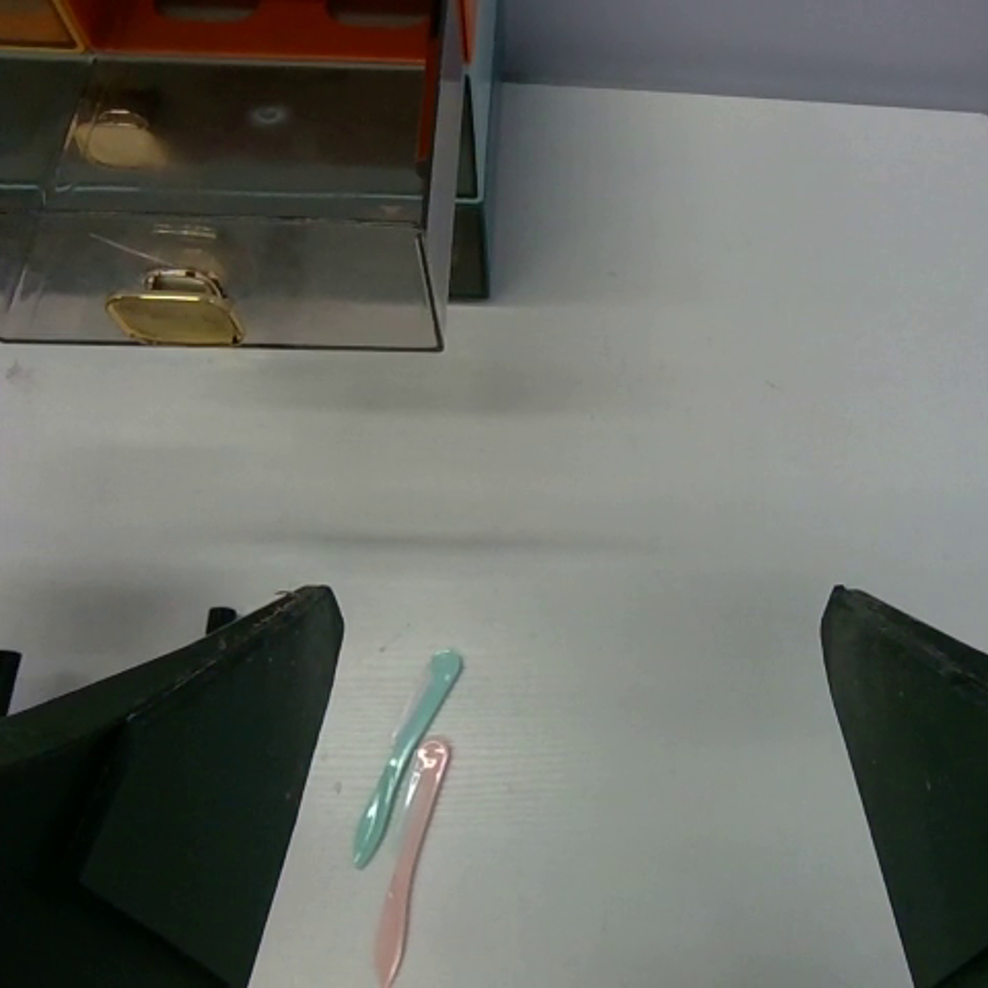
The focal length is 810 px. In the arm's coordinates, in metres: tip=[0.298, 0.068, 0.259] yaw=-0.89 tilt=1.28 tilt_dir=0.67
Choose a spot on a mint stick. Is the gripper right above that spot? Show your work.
Mint stick: at (394, 770)
Going straight down, the gripper lands at: (554, 759)
Error right in the picture ≈ -0.076 m
Error up in the picture ≈ -0.007 m
Picture right, in the arm's axes = (cos(yaw), sin(yaw)) = (cos(-0.89), sin(-0.89)) = (0.629, -0.777)
Picture up, in the arm's axes = (-sin(yaw), cos(yaw)) = (0.777, 0.629)
Move = error right × picture right + error up × picture up = -0.076 × (0.629, -0.777) + (-0.007) × (0.777, 0.629) = (-0.053, 0.055) m
New position = tip + move = (0.298, 0.068) + (-0.053, 0.055) = (0.245, 0.123) m
Length of the move = √((-0.053)² + 0.055²) = 0.076 m
Lined up (within 0.02 m)? 0.076 ≥ 0.02, so no
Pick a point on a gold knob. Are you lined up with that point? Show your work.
Gold knob: at (171, 309)
Going straight down, the gripper lands at: (554, 759)
Error right in the picture ≈ -0.121 m
Error up in the picture ≈ 0.108 m
Picture right, in the arm's axes = (cos(yaw), sin(yaw)) = (cos(-0.89), sin(-0.89)) = (0.629, -0.777)
Picture up, in the arm's axes = (-sin(yaw), cos(yaw)) = (0.777, 0.629)
Move = error right × picture right + error up × picture up = -0.121 × (0.629, -0.777) + 0.108 × (0.777, 0.629) = (0.008, 0.162) m
New position = tip + move = (0.298, 0.068) + (0.008, 0.162) = (0.306, 0.230) m
Length of the move = √(0.008² + 0.162²) = 0.162 m
Lined up (within 0.02 m)? 0.162 ≥ 0.02, so no
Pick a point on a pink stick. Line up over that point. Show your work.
Pink stick: at (410, 855)
Going straight down, the gripper lands at: (554, 759)
Error right in the picture ≈ -0.065 m
Error up in the picture ≈ -0.044 m
Picture right, in the arm's axes = (cos(yaw), sin(yaw)) = (cos(-0.89), sin(-0.89)) = (0.629, -0.777)
Picture up, in the arm's axes = (-sin(yaw), cos(yaw)) = (0.777, 0.629)
Move = error right × picture right + error up × picture up = -0.065 × (0.629, -0.777) + (-0.044) × (0.777, 0.629) = (-0.075, 0.023) m
New position = tip + move = (0.298, 0.068) + (-0.075, 0.023) = (0.223, 0.091) m
Length of the move = √((-0.075)² + 0.023²) = 0.078 m
Already lined up (within 0.02 m)? 0.078 ≥ 0.02, so no
